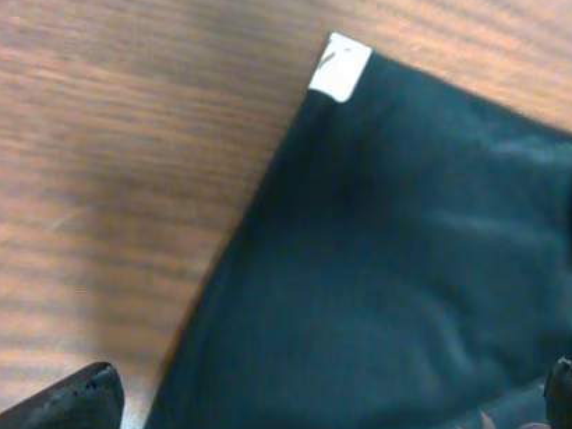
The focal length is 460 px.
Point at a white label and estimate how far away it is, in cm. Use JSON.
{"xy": [346, 55], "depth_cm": 20.9}
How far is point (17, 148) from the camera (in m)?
0.165
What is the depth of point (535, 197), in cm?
22.4
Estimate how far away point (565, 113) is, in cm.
23.9
